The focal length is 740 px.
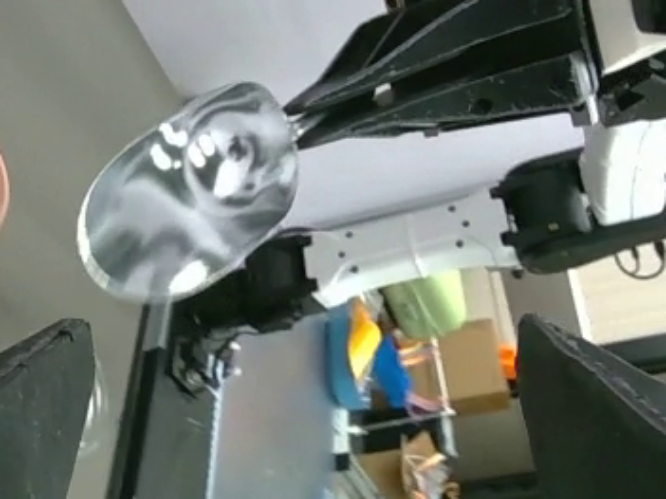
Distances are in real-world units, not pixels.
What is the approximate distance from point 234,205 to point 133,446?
0.436m

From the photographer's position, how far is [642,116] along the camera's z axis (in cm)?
44.4

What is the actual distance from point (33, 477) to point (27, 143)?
0.512m

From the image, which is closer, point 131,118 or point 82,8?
point 82,8

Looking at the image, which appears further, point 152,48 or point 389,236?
point 152,48

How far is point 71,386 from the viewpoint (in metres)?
0.134

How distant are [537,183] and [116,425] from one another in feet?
1.390

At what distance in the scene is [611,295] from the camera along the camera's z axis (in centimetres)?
428.0

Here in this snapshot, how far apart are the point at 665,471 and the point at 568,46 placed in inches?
10.17

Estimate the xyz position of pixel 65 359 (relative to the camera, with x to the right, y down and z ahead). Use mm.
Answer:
(-48, 20, 131)

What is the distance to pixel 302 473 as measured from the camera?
3.316 ft

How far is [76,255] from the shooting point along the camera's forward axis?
1.995 ft

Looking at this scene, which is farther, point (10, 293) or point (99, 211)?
point (10, 293)

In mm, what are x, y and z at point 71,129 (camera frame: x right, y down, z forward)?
(-230, -105, 638)

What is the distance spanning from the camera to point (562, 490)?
124 millimetres

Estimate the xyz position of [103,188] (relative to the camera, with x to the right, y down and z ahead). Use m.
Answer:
(-0.070, -0.019, 0.223)

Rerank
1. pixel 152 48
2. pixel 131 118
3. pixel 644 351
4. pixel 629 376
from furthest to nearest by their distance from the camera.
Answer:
pixel 644 351, pixel 152 48, pixel 131 118, pixel 629 376

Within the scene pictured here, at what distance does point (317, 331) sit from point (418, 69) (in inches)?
35.21

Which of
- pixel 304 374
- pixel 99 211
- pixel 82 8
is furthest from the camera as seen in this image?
pixel 304 374

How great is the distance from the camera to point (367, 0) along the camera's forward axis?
2.868 feet

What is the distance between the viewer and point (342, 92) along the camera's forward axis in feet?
1.041

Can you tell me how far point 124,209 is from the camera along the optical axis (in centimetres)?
22.8

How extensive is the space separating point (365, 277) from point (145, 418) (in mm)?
240
